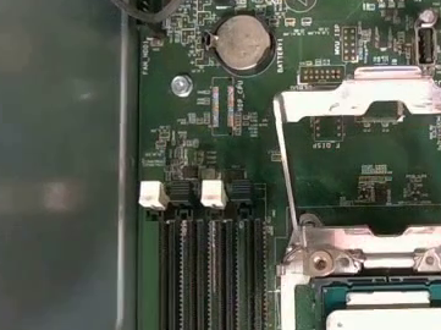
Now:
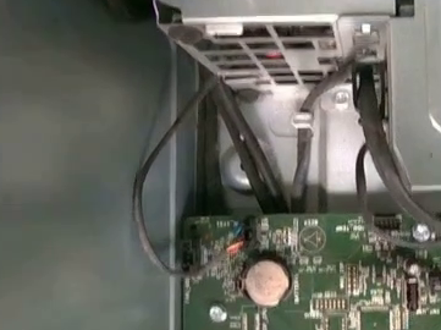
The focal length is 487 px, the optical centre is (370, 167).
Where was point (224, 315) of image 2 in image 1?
[189, 89]
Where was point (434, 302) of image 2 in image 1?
out of view
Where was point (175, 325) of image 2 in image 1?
[128, 96]
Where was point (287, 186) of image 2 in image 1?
out of view
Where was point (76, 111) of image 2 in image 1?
out of view
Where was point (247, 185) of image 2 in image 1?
out of view
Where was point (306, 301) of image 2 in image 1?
[291, 71]
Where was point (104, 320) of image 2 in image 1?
out of view
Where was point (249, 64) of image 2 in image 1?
out of view
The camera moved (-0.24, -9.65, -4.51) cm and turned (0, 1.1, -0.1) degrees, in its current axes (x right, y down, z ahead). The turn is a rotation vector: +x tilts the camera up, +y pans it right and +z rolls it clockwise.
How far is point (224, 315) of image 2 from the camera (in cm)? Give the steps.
In image 1: (189, 89)
Lens distortion: small
Without the rotation = (189, 89) rotated by (0, -1.1, 0.1) degrees = (178, 88)
Disparity in y = 88 − 315 = -227 px
Pixels from centre = 88 − 167 = -79 px
Depth = (focal length × move down − pixels from centre × move ahead) / disparity = (487 × (-9.65) − (-79) × (-4.51)) / (-227) = (-4699.55 − 356.29) / (-227) = -5055.84 / (-227) = 22.3 cm
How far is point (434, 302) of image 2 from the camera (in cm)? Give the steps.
In image 1: out of view, so can't triangulate
Estimated depth ≈ 22.2 cm
